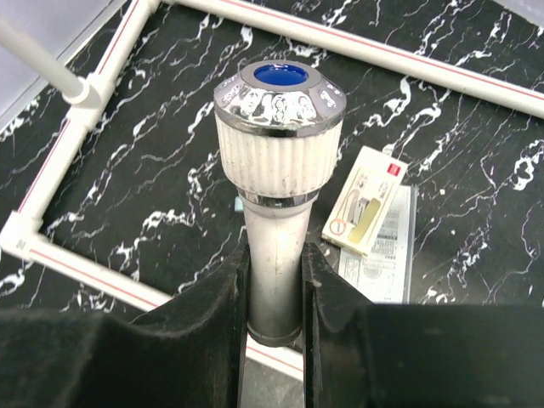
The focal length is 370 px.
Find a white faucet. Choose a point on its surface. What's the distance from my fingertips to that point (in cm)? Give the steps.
Where the fingertips would meet: at (277, 251), depth ≈ 14.9 cm
White faucet: at (280, 161), depth ≈ 9.6 cm
Ahead = object depth − fingertip depth = 9.6 − 14.9 = -5.3 cm
Right of the fingertips ≈ 0.4 cm
Down from the fingertips ≈ -3.0 cm
Total distance = √(ahead² + right² + down²) = √((-5.3)² + 0.4² + (-3.0)²) = 6.1 cm
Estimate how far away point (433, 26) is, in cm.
47.5
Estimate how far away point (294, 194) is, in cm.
10.5
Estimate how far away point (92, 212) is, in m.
0.456
